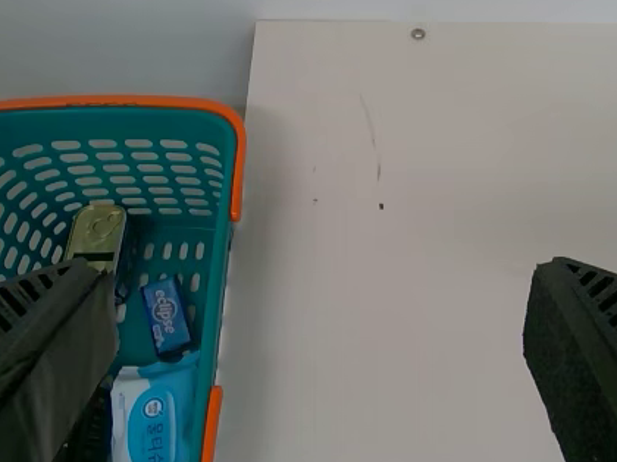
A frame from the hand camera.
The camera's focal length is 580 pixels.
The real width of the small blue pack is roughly 1.4 in.
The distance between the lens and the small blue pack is 22.4 in.
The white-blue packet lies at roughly 19.1 in from the camera.
